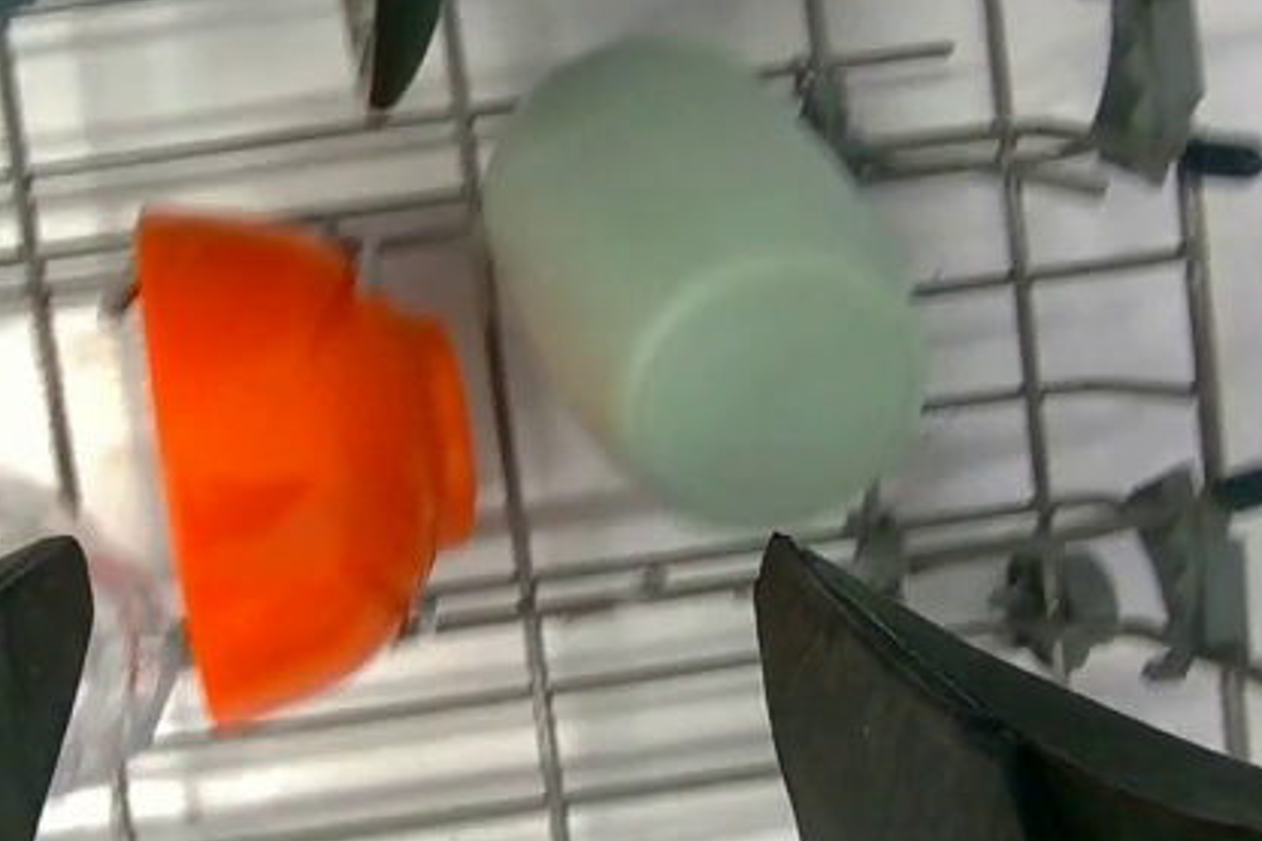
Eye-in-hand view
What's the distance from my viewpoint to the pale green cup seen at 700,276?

About 18.7 centimeters from the camera.

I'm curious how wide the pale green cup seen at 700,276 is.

Around 6.3 centimeters, I'd say.

